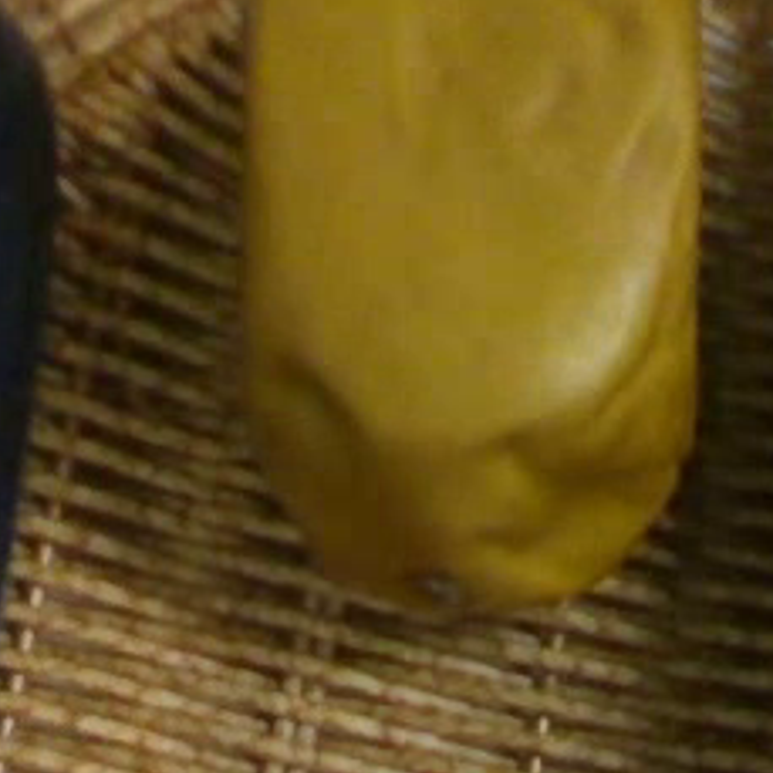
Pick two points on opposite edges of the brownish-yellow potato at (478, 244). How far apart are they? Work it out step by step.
Actual size ≈ 4.5 cm
Endpoints: (245, 241), (701, 248)
Apparent size = √((701 − 245)² + (248 − 241)²) = 456 px
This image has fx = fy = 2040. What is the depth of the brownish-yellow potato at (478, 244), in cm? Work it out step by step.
Distance = focal length × actual size ÷ apparent size = 2040 × 4.5 ÷ 456 = 20.1 cm
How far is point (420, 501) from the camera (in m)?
0.202
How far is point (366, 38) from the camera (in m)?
0.202
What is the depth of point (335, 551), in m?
0.217
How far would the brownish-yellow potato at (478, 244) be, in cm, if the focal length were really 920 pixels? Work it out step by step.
Distance = focal length × actual size ÷ apparent size = 920 × 4.5 ÷ 456 = 9.1 cm
